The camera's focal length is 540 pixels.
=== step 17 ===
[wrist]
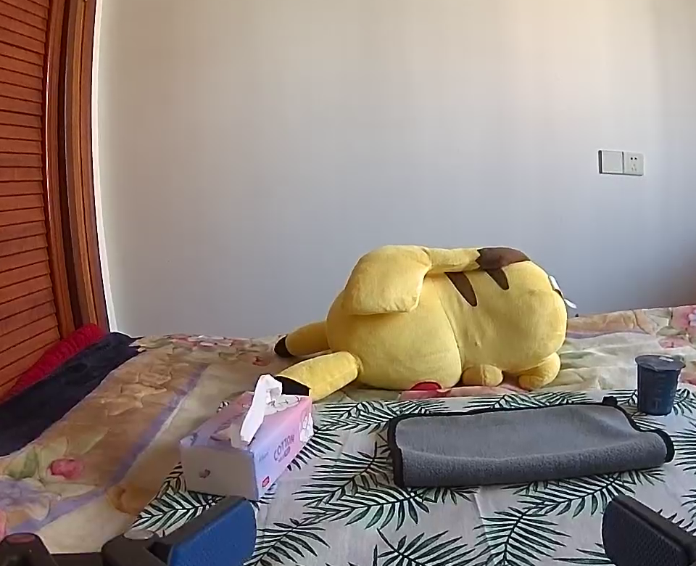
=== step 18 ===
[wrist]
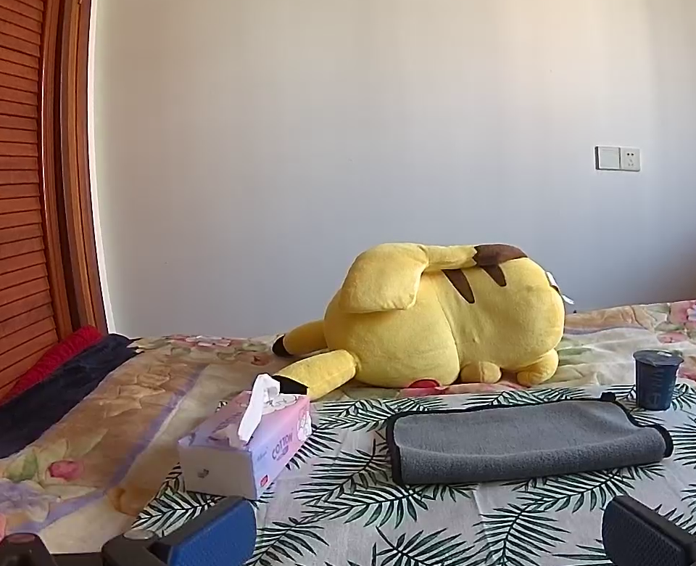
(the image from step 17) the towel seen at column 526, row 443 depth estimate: 50 centimeters.
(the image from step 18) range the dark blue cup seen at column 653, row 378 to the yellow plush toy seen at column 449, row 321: 31 centimeters.
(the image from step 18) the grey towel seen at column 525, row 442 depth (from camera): 50 centimeters.
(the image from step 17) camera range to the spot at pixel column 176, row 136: 176 centimeters.
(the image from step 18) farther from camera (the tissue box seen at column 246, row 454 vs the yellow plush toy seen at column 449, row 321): The yellow plush toy.
